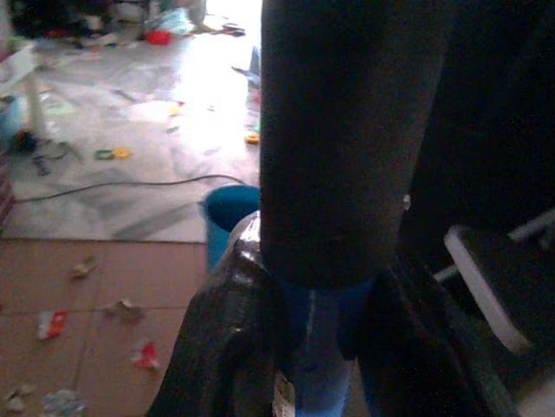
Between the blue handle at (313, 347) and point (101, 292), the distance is 106 cm.
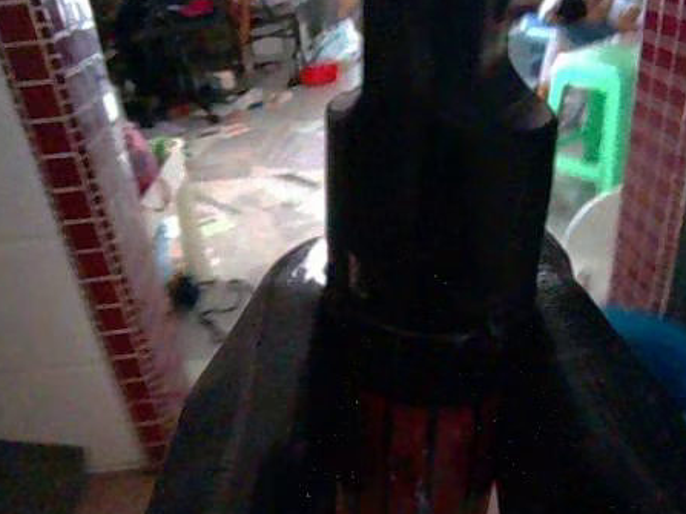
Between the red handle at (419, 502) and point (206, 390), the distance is 3 cm.
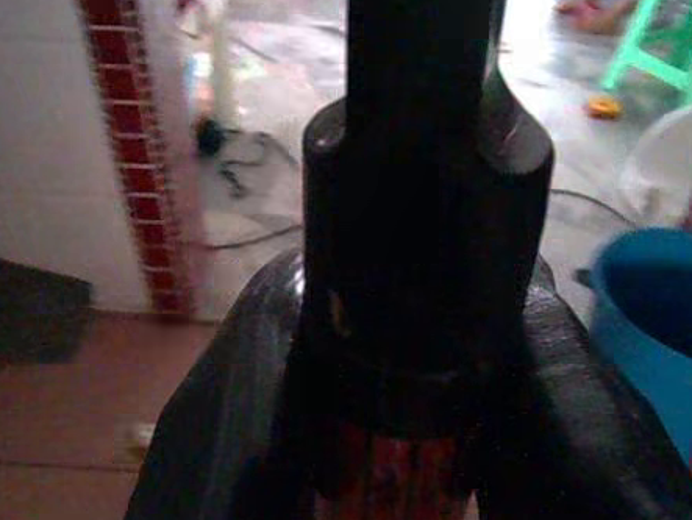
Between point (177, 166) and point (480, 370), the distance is 90 cm.
